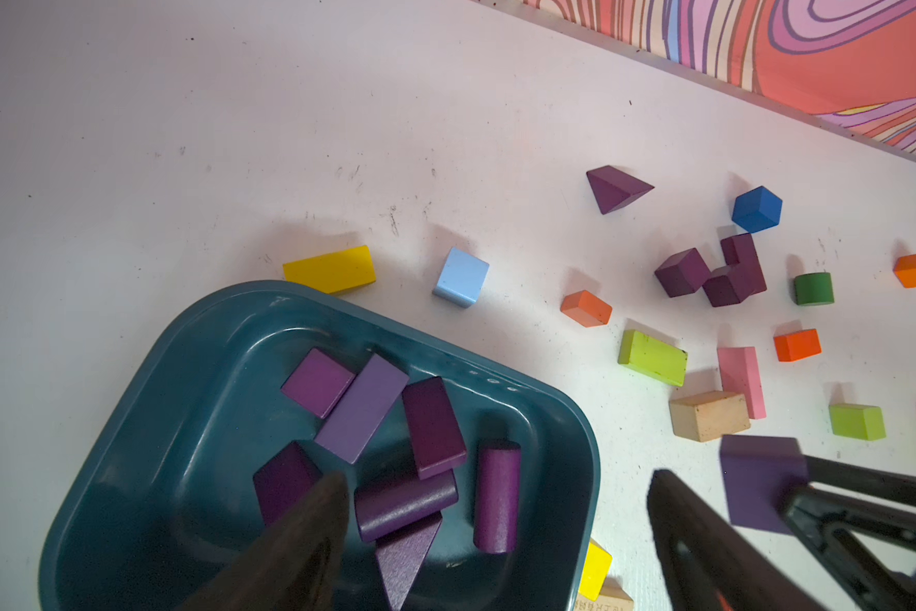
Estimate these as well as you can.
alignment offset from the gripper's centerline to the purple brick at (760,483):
11.1 cm right, then 4.4 cm down
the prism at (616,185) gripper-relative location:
10.3 cm right, then 3.0 cm up, then 24.8 cm forward
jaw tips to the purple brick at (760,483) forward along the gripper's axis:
3.5 cm
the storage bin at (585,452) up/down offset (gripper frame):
9.6 cm down
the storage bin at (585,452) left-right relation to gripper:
right
